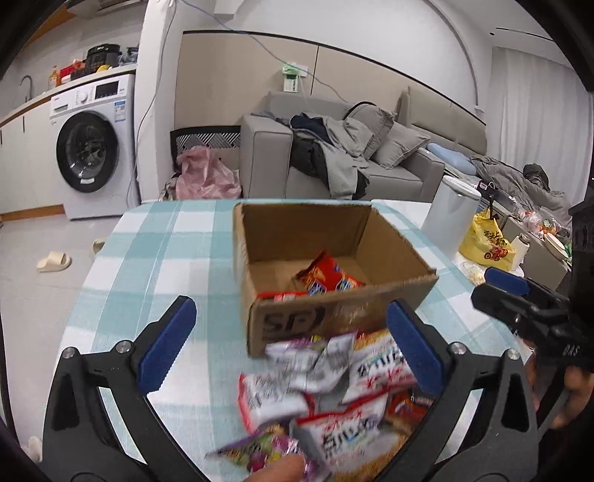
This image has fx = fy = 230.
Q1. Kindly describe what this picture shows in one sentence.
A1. Dark gripper arms with blue pads reach over a table holding an open box and a pile of snack packets, with a grey sofa and a washing machine in the room behind.

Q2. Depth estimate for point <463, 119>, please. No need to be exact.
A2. 2.1 meters

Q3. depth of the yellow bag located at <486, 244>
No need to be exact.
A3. 0.6 meters

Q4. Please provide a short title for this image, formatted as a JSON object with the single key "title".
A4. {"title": "Grippers and Snack Packets at a Table in a Living Space"}

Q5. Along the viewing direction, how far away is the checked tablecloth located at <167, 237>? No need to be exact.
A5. 0.4 meters

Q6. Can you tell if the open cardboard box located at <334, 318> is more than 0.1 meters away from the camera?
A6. Yep

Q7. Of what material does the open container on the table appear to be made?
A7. Brown corrugated cardboard

